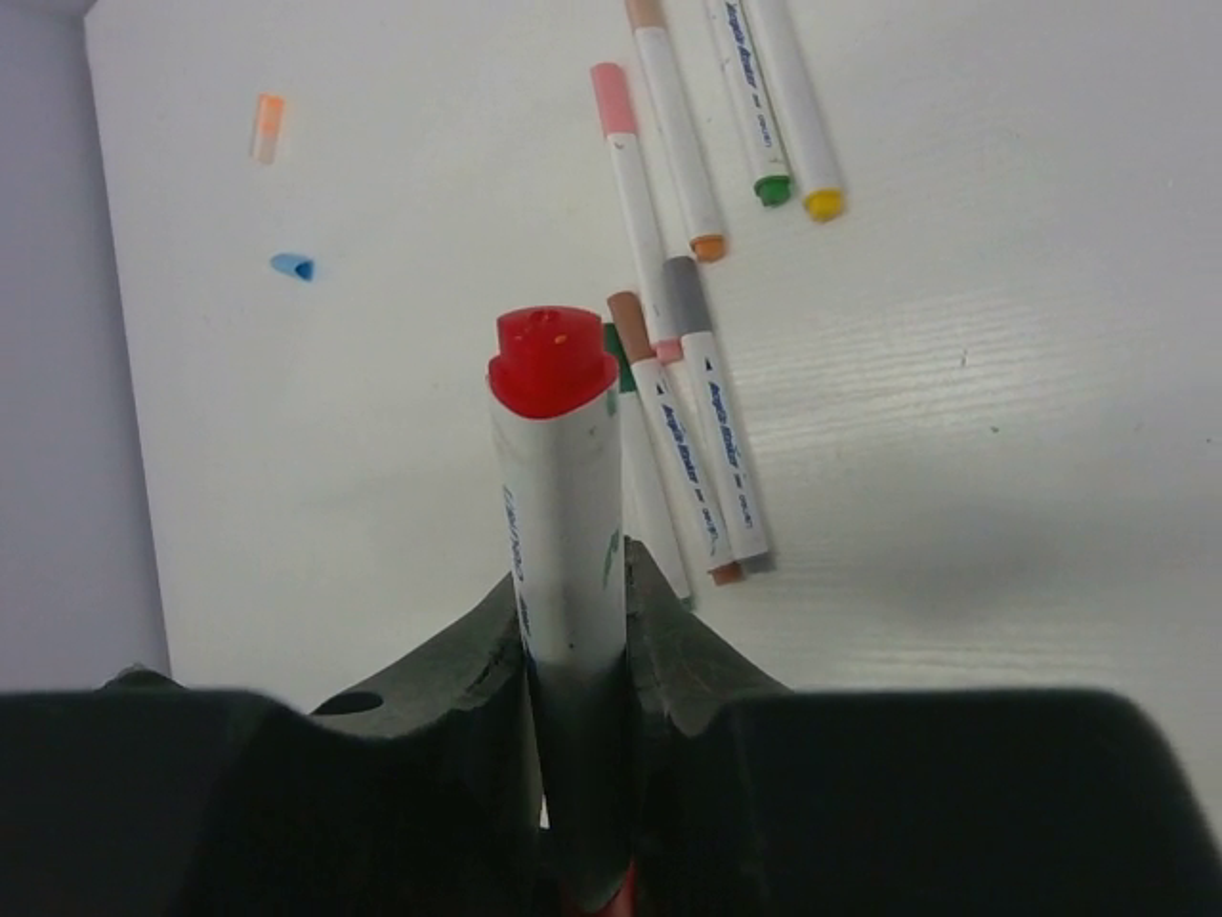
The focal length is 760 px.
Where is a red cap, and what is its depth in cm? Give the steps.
Pixel: (554, 367)
Edge pixels: (552, 308), (552, 417)
Size in pixels = 417 - 308 = 109 px
Actual size ~ 1.1 cm
Depth = focal length * actual size / size in pixels = 760 * 1.1 / 109 = 7.7 cm
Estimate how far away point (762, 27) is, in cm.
25.4
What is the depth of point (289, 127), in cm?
45.4
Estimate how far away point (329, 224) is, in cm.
43.5
